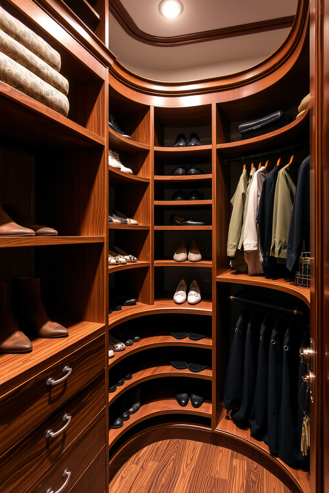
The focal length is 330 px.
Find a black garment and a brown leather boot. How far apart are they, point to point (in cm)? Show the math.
Black garment: pixel (275, 383), depth ≈ 181.8 cm
Brown leather boot: pixel (33, 309), depth ≈ 133.5 cm
Gap across the image ≈ 124.1 cm
Depth gap = 181.8 - 133.5 = 48.3 cm
Distance = √(gap across the image² + depth gap²) = √(124.1² + 48.3²) = 133.2 cm
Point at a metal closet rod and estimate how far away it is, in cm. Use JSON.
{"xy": [267, 153], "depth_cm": 200.8}
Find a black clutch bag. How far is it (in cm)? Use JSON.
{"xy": [264, 125], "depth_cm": 198.4}
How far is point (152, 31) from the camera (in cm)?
217.9
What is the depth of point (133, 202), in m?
2.191
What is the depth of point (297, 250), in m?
1.594
